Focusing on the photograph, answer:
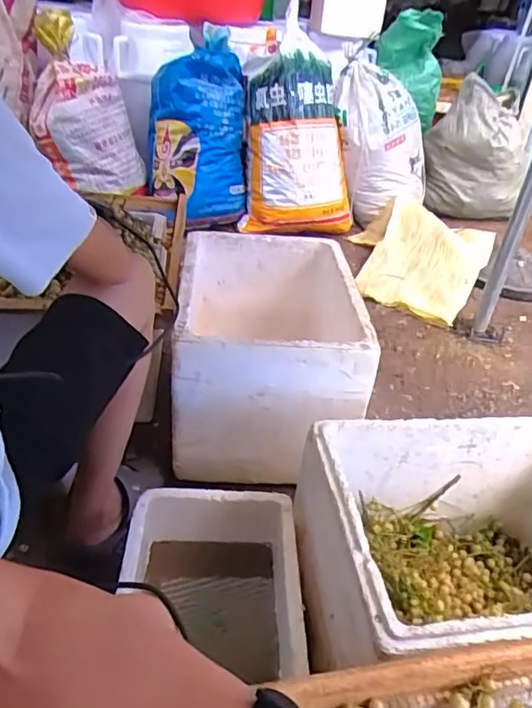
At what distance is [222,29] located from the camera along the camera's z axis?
1.90 m

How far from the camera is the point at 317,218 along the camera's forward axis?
2036 mm

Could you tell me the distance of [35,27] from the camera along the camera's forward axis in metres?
1.74

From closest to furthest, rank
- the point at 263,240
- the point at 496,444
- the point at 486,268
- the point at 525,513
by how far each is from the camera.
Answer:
1. the point at 496,444
2. the point at 525,513
3. the point at 263,240
4. the point at 486,268

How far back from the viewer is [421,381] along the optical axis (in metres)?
1.45

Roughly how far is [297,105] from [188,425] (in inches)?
51.83

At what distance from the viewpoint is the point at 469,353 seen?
1.55 metres

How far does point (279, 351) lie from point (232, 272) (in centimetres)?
44.3

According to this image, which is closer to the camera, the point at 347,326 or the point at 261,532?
the point at 261,532

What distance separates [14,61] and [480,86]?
1603 mm

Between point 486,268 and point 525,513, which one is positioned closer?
point 525,513

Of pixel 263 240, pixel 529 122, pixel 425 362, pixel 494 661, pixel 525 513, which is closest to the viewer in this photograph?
pixel 494 661

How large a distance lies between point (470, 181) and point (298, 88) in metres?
0.86

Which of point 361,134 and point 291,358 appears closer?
point 291,358

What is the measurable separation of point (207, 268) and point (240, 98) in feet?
3.01

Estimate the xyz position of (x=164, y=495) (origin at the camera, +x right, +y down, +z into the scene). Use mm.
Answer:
(-161, 224, 876)

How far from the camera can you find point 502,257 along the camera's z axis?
1.54 m

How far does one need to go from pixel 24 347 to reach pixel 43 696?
1.823ft

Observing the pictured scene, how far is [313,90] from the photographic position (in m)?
1.87

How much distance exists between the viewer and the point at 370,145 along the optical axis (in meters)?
2.01

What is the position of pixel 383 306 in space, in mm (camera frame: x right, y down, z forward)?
(371, -149, 1747)

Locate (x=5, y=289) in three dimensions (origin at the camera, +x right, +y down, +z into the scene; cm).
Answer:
(-47.4, -11.8, 100.8)

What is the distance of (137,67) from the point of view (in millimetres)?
1934
